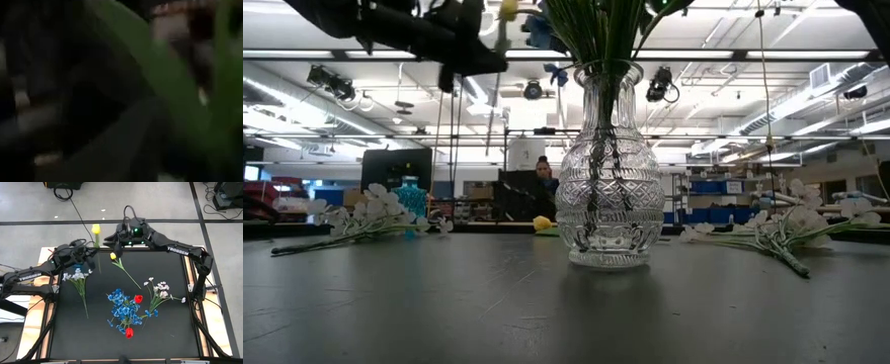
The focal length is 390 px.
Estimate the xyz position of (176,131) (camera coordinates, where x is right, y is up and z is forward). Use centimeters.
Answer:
(2.3, -1.6, 15.8)

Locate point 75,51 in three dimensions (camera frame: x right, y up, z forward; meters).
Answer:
(-0.022, 0.020, 0.195)

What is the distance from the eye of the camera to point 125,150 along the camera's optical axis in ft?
0.25

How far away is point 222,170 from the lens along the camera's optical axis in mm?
158

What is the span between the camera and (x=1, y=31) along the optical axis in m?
0.28

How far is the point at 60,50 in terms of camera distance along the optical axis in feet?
0.66

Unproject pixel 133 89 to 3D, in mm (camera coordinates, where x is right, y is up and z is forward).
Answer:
(6, 1, 179)

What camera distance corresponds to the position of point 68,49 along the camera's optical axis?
0.649ft

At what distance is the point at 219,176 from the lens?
160 mm

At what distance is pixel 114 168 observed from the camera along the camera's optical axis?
0.07m

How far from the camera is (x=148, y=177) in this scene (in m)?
0.09

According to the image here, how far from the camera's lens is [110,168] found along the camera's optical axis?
0.07 m
